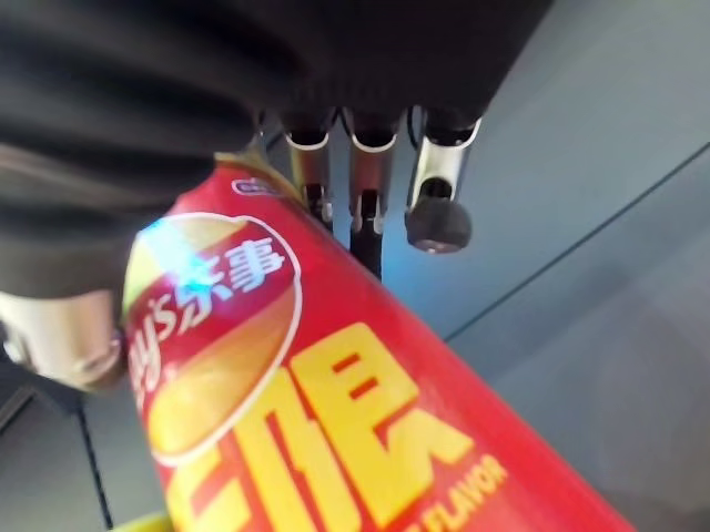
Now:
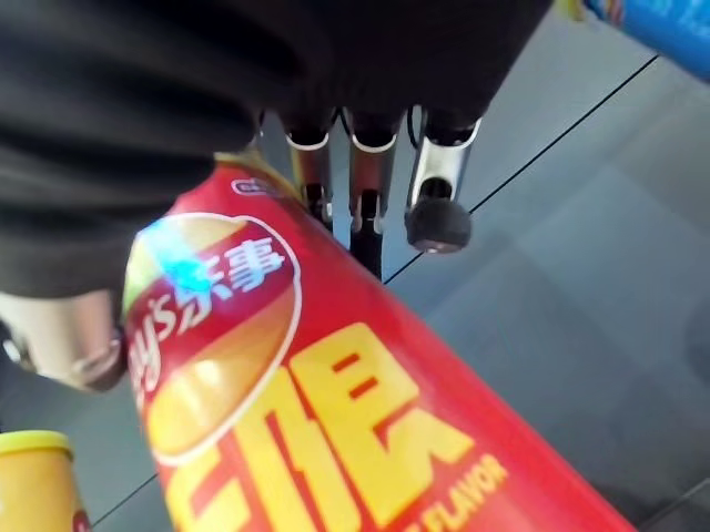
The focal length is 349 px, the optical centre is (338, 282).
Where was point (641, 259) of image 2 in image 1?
out of view
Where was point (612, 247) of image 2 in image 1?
out of view
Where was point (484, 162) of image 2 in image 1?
[589, 185]
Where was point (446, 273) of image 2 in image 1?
[543, 312]
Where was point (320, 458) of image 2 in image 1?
moved
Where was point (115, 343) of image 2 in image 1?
on the gripper
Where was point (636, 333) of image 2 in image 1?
out of view
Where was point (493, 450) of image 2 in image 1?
on the gripper
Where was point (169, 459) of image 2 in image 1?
on the gripper
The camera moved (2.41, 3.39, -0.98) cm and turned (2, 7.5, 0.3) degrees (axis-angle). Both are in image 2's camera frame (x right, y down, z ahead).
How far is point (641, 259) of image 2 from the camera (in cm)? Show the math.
Same point in image 1: out of view, so can't triangulate
Depth ≈ 19.9 cm
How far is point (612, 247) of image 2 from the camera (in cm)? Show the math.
Same point in image 1: out of view, so can't triangulate
Depth ≈ 20.7 cm
